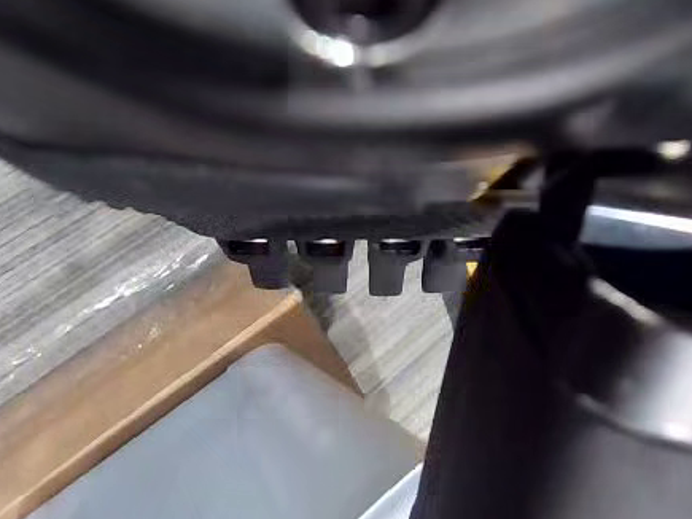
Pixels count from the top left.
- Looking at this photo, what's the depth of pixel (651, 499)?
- 4.2cm
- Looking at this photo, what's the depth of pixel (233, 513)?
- 36.2cm
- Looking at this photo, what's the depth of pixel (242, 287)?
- 61.7cm
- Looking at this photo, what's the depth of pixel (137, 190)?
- 6.5cm
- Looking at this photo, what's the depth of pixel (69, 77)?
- 4.9cm
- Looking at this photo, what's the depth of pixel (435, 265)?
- 13.0cm
